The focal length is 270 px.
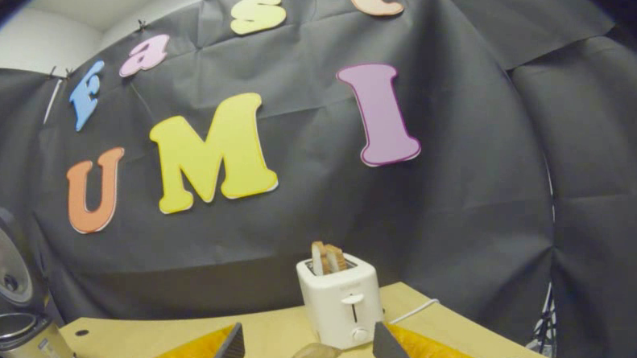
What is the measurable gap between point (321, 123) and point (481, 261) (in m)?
0.60

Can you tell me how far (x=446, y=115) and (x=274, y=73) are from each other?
48.5cm

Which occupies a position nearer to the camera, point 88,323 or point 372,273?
point 372,273

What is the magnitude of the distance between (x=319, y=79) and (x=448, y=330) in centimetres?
72.7

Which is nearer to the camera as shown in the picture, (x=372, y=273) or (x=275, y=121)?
(x=372, y=273)

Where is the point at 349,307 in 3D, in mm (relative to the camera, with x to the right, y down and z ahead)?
(51, 223, 364)

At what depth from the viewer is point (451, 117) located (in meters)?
0.65

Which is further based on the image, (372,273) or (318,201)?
(318,201)

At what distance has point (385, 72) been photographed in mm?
664

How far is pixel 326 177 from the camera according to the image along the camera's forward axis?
63.5 cm

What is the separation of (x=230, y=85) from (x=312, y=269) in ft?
1.99

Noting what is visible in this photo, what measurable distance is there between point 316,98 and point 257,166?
251 mm

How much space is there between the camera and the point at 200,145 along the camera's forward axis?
2.197ft

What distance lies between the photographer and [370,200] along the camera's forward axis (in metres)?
0.64

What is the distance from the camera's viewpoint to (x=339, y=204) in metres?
0.63

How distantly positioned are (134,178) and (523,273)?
4.011 ft

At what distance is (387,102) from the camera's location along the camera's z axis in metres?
0.65

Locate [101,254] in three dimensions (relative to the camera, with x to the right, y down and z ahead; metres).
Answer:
(-0.704, 0.232, 0.609)

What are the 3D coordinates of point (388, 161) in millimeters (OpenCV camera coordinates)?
(172, -55, 639)

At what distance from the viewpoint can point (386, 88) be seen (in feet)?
2.15

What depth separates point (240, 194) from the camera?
25.17 inches
